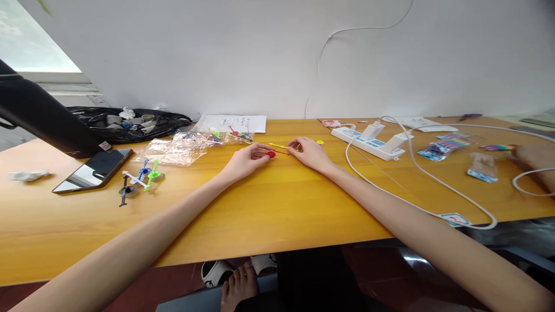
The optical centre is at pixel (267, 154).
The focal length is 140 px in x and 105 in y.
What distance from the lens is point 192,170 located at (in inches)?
13.23

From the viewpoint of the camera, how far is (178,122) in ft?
1.57

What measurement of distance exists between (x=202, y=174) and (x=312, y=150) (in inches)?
10.89

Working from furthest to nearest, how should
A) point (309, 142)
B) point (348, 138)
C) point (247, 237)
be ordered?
point (348, 138) > point (309, 142) > point (247, 237)

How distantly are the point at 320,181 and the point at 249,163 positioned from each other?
168 mm

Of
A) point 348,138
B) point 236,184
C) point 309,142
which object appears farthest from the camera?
point 348,138

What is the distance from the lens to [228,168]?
26.7 cm

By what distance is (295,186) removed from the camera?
0.29m

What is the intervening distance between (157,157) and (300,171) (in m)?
0.38

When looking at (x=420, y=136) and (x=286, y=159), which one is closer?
(x=286, y=159)

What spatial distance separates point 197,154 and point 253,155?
0.506 ft

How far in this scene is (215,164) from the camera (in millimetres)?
359

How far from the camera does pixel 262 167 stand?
354 mm

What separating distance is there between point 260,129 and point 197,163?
27.0 cm

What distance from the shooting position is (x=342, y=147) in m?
0.43

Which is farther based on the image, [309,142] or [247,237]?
[309,142]

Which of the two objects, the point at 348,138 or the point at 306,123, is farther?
the point at 306,123

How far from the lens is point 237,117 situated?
1.875 ft

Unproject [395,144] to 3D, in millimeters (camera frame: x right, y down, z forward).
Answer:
(328, -34, 351)

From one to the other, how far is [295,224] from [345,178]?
0.15 meters

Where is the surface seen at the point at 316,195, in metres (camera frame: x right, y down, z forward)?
(0.098, 0.109, 0.276)

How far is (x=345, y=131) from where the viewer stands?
48.8 centimetres

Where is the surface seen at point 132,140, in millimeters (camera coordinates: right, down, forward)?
(-422, -59, 428)
